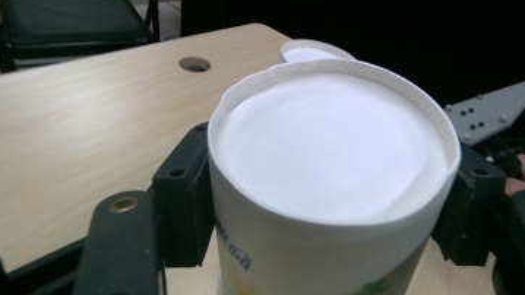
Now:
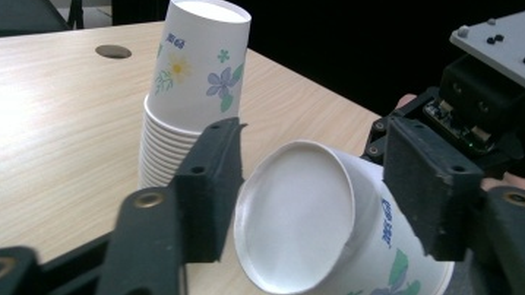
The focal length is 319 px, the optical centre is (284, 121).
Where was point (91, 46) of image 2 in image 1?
[175, 58]
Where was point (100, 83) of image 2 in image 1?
[185, 100]
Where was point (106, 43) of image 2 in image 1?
[187, 54]
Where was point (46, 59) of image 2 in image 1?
[137, 75]
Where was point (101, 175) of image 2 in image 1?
hidden
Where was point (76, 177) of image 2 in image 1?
hidden
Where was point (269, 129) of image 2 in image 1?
hidden
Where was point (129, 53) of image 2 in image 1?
[208, 65]
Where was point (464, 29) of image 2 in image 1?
moved
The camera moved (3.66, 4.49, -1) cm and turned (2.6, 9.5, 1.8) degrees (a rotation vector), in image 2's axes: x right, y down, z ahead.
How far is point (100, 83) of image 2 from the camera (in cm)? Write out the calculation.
Same point in image 1: (185, 100)
Lens distortion: small
With the camera's turn undone = (185, 100) rotated by (-2.6, -9.5, -1.8) degrees = (123, 118)
Parallax in y = 118 - 83 = 35 px
Pixels from centre = 118 - 121 = -3 px
Depth = (focal length · move down - pixels from centre · move ahead) / parallax = (319 · 4.49 - (-3) · (-1)) / 35 = (1432.31 - 3) / 35 = 1429.31 / 35 = 40.8 cm
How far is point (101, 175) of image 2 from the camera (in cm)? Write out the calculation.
Same point in image 1: hidden, so can't triangulate
Depth by eye ≈ 29.0 cm
